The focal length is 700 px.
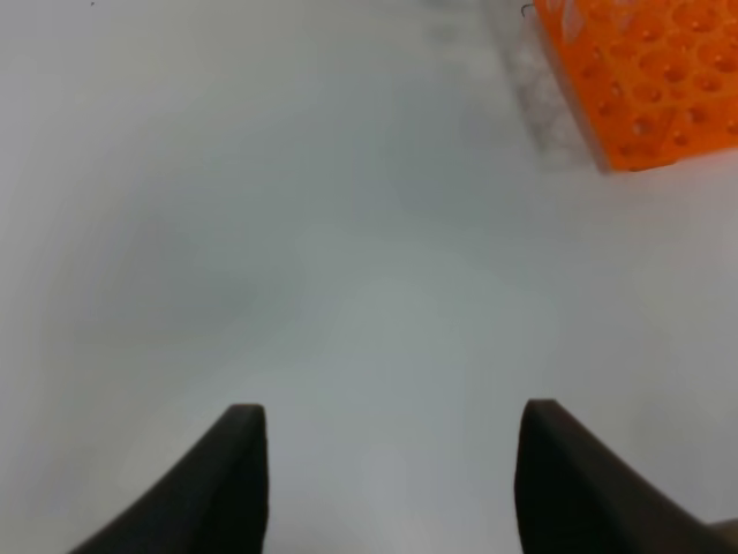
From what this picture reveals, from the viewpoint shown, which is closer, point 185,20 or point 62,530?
point 62,530

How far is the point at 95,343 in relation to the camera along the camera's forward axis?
0.360 m

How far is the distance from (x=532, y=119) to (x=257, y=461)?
14.98 inches

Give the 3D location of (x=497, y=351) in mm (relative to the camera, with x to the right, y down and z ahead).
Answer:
(63, 36, 359)

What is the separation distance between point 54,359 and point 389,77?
0.271m

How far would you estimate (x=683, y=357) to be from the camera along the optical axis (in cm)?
35.9

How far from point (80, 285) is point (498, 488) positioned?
0.790 ft

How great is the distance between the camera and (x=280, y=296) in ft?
1.235

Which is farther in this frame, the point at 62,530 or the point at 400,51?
the point at 400,51

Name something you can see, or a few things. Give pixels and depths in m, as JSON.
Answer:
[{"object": "rack", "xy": [646, 82], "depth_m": 0.395}]

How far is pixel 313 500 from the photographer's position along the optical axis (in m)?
0.318

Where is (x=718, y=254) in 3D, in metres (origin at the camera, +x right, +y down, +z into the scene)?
(0.192, -0.015, 0.395)

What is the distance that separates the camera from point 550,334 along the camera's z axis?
0.365 meters

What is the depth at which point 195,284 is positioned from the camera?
37.9cm

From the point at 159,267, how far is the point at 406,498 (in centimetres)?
18.2

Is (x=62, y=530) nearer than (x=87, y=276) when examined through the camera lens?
Yes

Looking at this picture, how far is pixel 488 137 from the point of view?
441 mm

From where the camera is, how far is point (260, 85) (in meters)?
0.464
